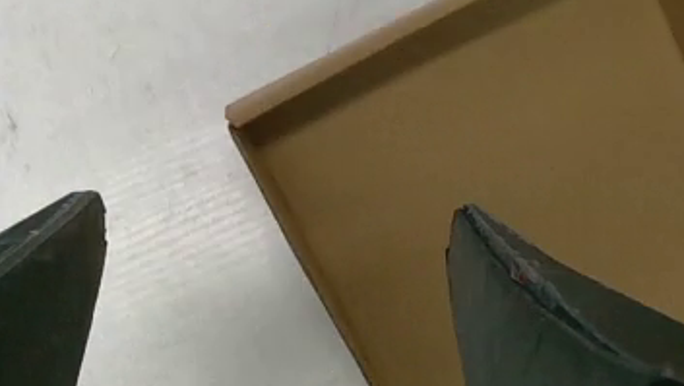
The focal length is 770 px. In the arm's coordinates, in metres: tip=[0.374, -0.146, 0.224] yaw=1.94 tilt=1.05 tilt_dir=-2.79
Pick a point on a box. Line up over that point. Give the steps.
Box: at (679, 96)
Where the gripper would land: (283, 241)
Gap right in the picture ≈ 0.179 m
Gap up in the picture ≈ 0.066 m
Picture right, in the arm's axes = (cos(yaw), sin(yaw)) = (cos(1.94), sin(1.94)) = (-0.361, 0.933)
Picture up, in the arm's axes = (-sin(yaw), cos(yaw)) = (-0.933, -0.361)
Move = gap right * picture right + gap up * picture up = 0.179 * (-0.361, 0.933) + 0.066 * (-0.933, -0.361) = (-0.126, 0.143) m
Goal = tip + move = (0.374, -0.146) + (-0.126, 0.143) = (0.248, -0.003) m
Length of the move = sqrt((-0.126)^2 + 0.143^2) = 0.191 m
Lined up before moving (within 0.02 m)? 0.191 >= 0.02, so no
